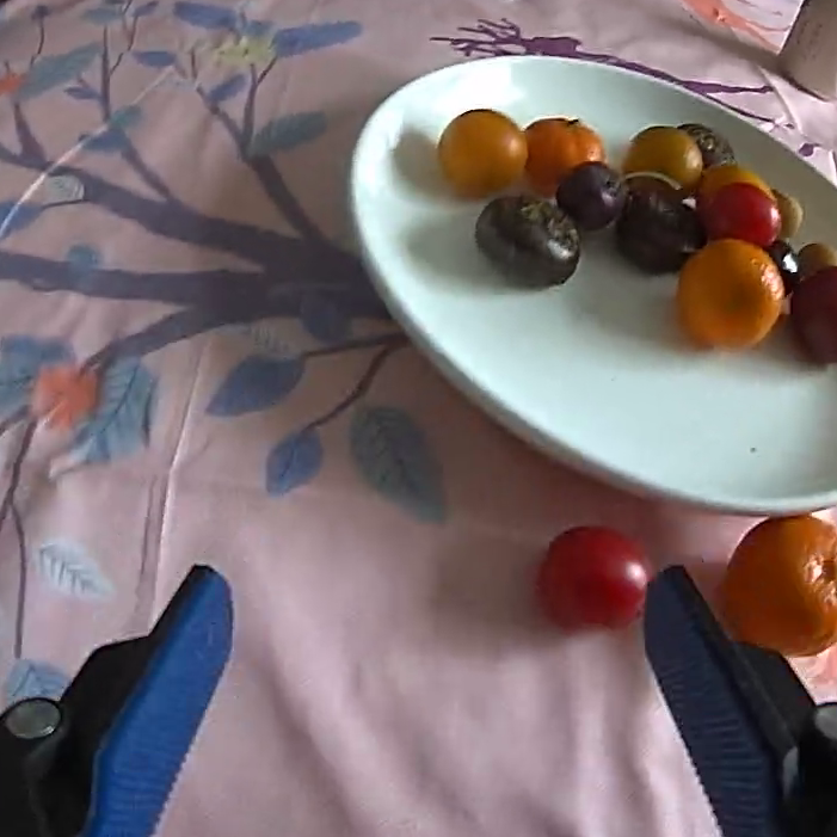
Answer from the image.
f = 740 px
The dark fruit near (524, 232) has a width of 4 cm.
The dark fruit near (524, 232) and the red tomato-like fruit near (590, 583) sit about 13 cm from each other.
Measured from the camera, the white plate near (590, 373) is 25 cm away.
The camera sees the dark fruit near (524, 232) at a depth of 26 cm.
